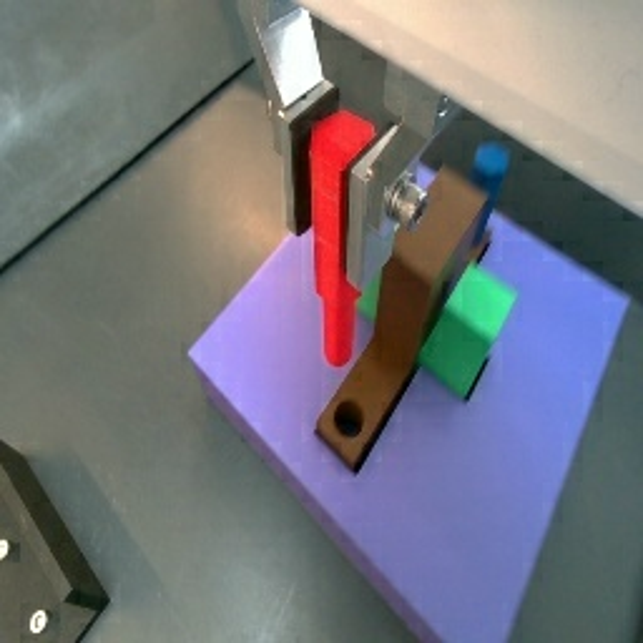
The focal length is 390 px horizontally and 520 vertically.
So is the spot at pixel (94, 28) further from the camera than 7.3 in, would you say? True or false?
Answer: true
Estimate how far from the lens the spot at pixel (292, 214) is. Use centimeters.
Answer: 14.6
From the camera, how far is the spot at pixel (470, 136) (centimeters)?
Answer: 39.6
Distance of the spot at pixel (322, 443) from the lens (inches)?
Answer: 9.7
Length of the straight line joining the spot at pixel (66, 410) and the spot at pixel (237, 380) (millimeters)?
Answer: 161
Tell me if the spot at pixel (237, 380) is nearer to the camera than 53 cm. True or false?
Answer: true
